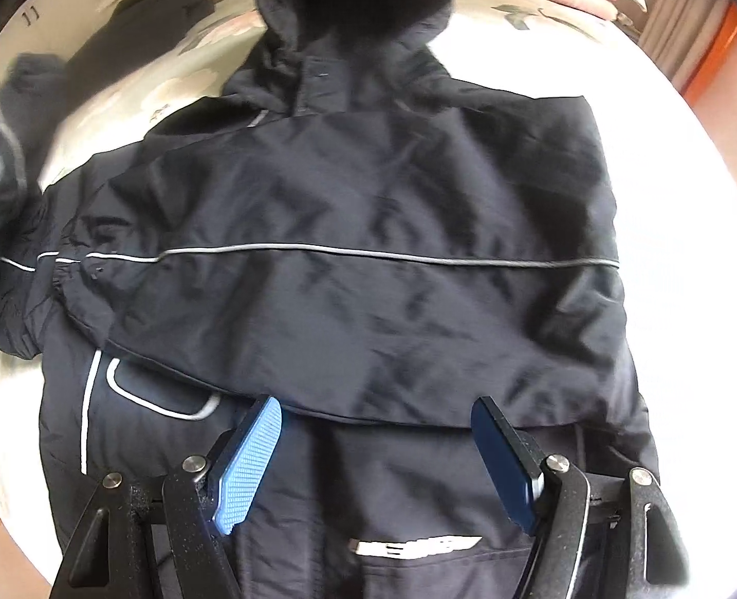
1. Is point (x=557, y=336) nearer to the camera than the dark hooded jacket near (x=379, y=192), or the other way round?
point (x=557, y=336)
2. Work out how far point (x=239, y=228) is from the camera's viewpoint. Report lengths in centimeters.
17.6 centimeters
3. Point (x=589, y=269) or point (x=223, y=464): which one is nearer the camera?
point (x=223, y=464)
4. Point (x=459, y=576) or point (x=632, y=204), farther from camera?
point (x=632, y=204)
